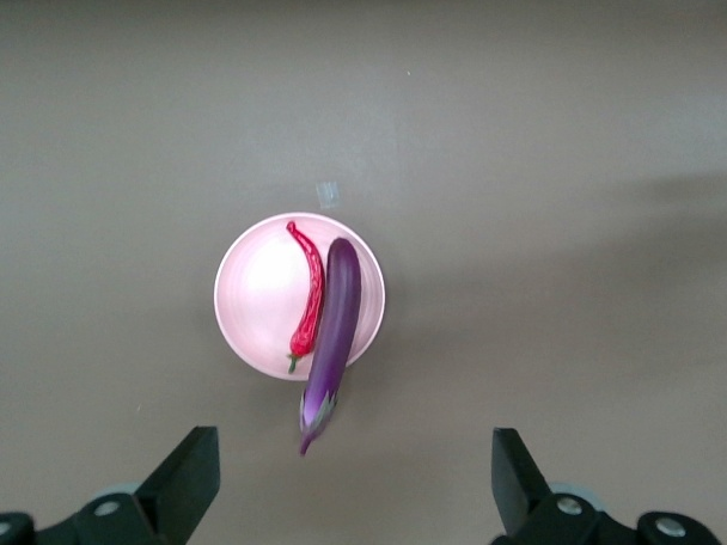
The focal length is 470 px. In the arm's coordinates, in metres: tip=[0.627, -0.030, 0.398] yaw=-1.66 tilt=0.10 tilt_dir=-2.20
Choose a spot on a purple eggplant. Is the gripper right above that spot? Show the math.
Purple eggplant: at (343, 270)
Spot straight below the gripper: (349, 275)
Offset right in the picture ~ -0.007 m
Offset up in the picture ~ 0.005 m
Picture right, in the arm's axes = (cos(yaw), sin(yaw)) = (cos(-1.66), sin(-1.66)) = (-0.089, -0.996)
Picture up, in the arm's axes = (-sin(yaw), cos(yaw)) = (0.996, -0.089)
Move = offset right * picture right + offset up * picture up = -0.007 * (-0.089, -0.996) + 0.005 * (0.996, -0.089) = (0.006, 0.007) m
Target = tip + move = (0.627, -0.030) + (0.006, 0.007) = (0.633, -0.023) m
Length of the move = sqrt(0.006**2 + 0.007**2) = 0.009 m
Lined up (within 0.02 m)? 0.009 < 0.02, so yes
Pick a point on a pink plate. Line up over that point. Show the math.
Pink plate: at (264, 279)
Spot straight below the gripper: (349, 275)
Offset right in the picture ~ -0.102 m
Offset up in the picture ~ -0.009 m
Picture right, in the arm's axes = (cos(yaw), sin(yaw)) = (cos(-1.66), sin(-1.66)) = (-0.089, -0.996)
Picture up, in the arm's axes = (-sin(yaw), cos(yaw)) = (0.996, -0.089)
Move = offset right * picture right + offset up * picture up = -0.102 * (-0.089, -0.996) + (-0.009) * (0.996, -0.089) = (0.000, 0.102) m
Target = tip + move = (0.627, -0.030) + (0.000, 0.102) = (0.627, 0.072) m
Length of the move = sqrt(0.000**2 + 0.102**2) = 0.102 m
Lined up before moving (within 0.02 m)? 0.102 >= 0.02, so no
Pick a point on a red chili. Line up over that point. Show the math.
Red chili: at (304, 338)
Spot straight below the gripper: (349, 275)
Offset right in the picture ~ -0.055 m
Offset up in the picture ~ -0.077 m
Picture right, in the arm's axes = (cos(yaw), sin(yaw)) = (cos(-1.66), sin(-1.66)) = (-0.089, -0.996)
Picture up, in the arm's axes = (-sin(yaw), cos(yaw)) = (0.996, -0.089)
Move = offset right * picture right + offset up * picture up = -0.055 * (-0.089, -0.996) + (-0.077) * (0.996, -0.089) = (-0.072, 0.062) m
Target = tip + move = (0.627, -0.030) + (-0.072, 0.062) = (0.555, 0.032) m
Length of the move = sqrt((-0.072)**2 + 0.062**2) = 0.095 m
Lined up before moving (within 0.02 m)? 0.095 >= 0.02, so no
